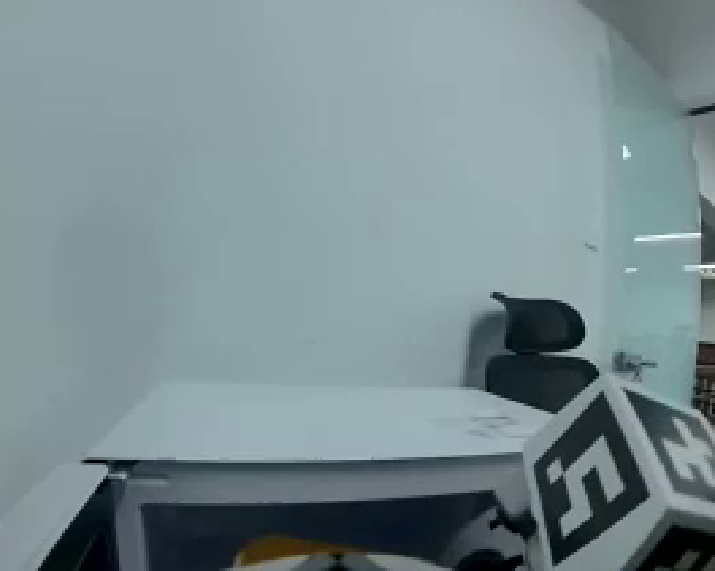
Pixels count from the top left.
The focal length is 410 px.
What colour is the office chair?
Black
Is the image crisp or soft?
Soft and slightly blurry
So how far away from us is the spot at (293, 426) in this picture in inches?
12.0 in
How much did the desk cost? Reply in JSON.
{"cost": null, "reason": "The photo doesn't show the desk's price."}
